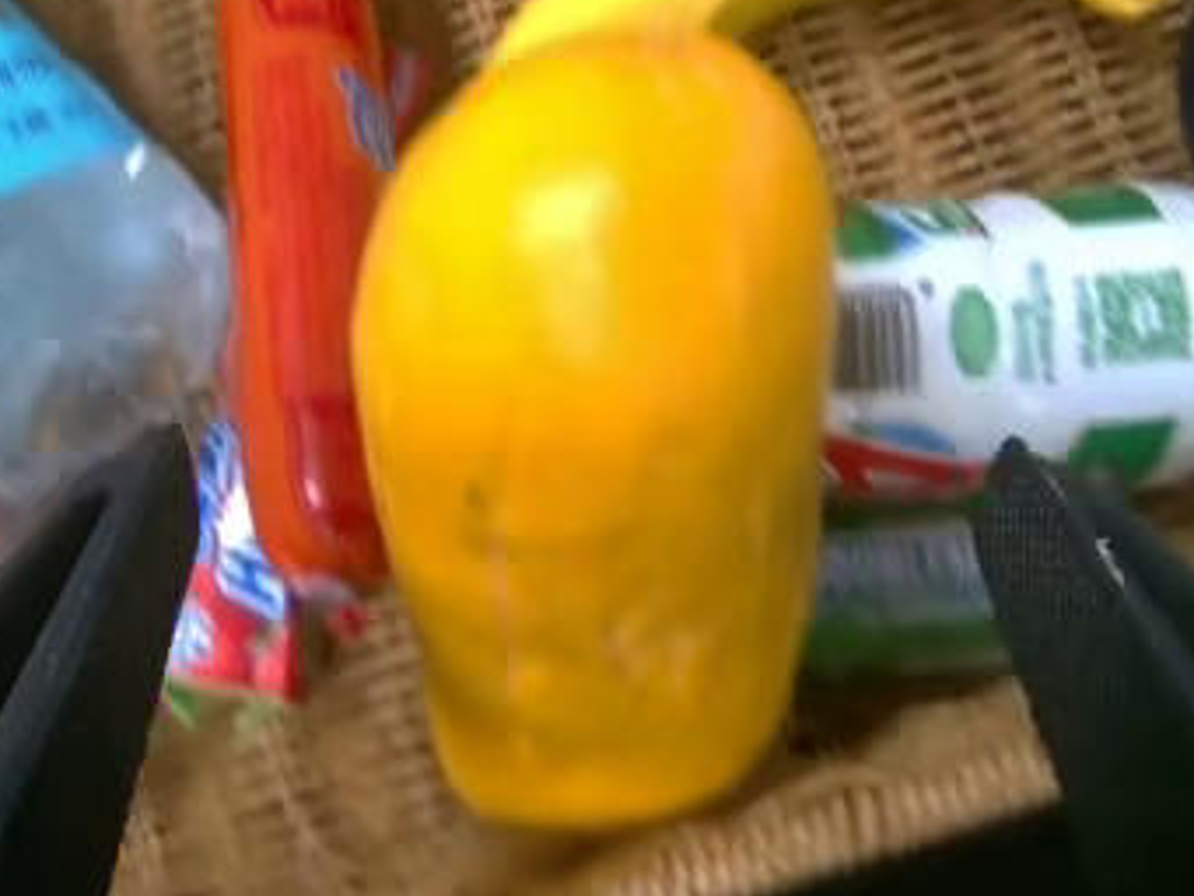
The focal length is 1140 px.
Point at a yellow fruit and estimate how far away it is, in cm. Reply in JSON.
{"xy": [597, 278], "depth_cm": 11.8}
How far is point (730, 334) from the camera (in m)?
0.121
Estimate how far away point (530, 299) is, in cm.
11.9
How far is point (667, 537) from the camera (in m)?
0.130
